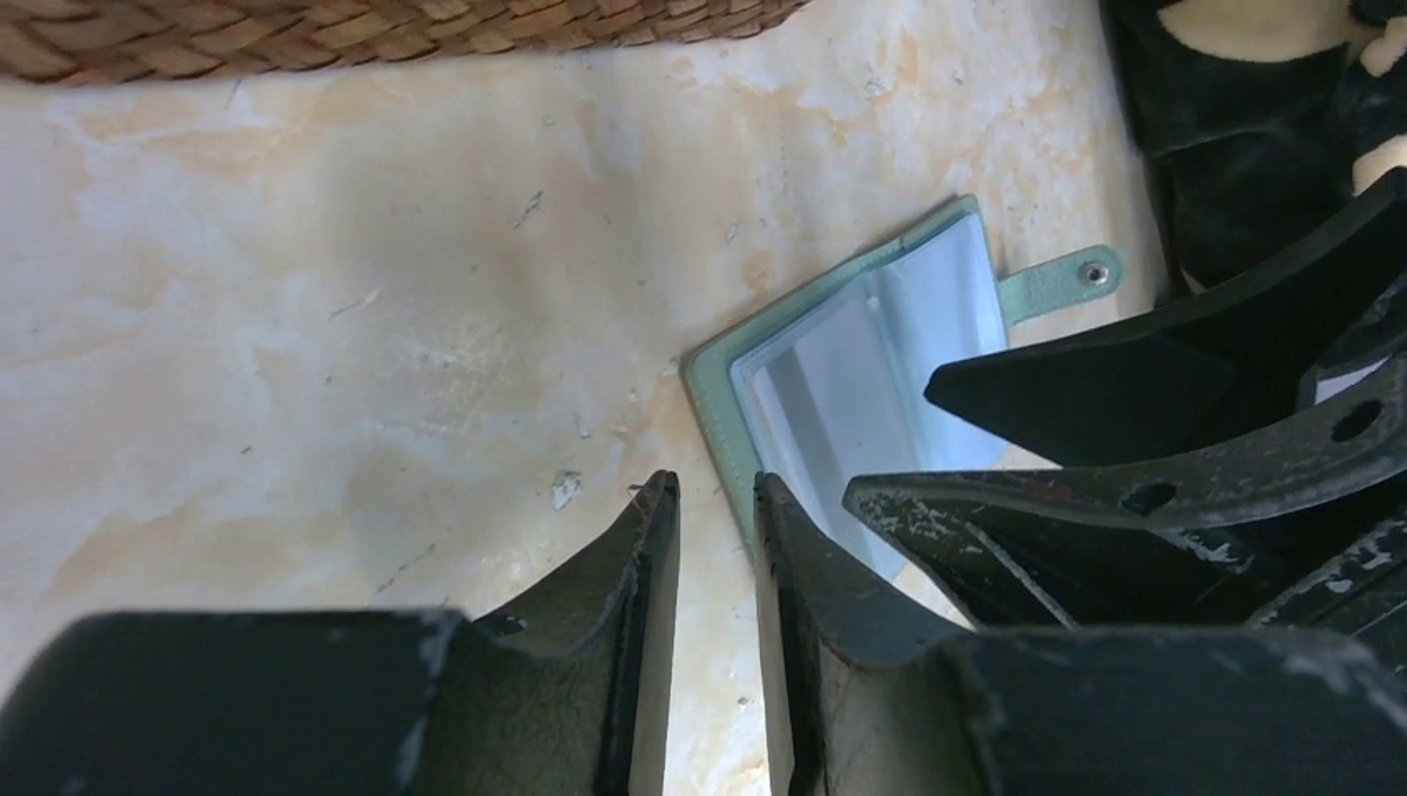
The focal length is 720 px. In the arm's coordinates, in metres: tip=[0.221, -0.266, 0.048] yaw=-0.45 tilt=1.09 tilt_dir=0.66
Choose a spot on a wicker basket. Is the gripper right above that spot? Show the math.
Wicker basket: pixel (70, 40)
Where the gripper would land: (616, 481)
Gap right in the image: about -0.103 m
Gap up in the image: about 0.064 m
Image right, in the arm's axes = (cos(yaw), sin(yaw)) = (cos(-0.45), sin(-0.45)) = (0.900, -0.435)
Image up, in the arm's axes = (-sin(yaw), cos(yaw)) = (0.435, 0.900)
Move = gap right * image right + gap up * image up = -0.103 * (0.900, -0.435) + 0.064 * (0.435, 0.900) = (-0.065, 0.102) m
Goal = tip + move = (0.221, -0.266) + (-0.065, 0.102) = (0.156, -0.164) m
Distance to move = sqrt((-0.065)^2 + 0.102^2) = 0.121 m
Lined up (within 0.02 m)? 0.121 >= 0.02, so no
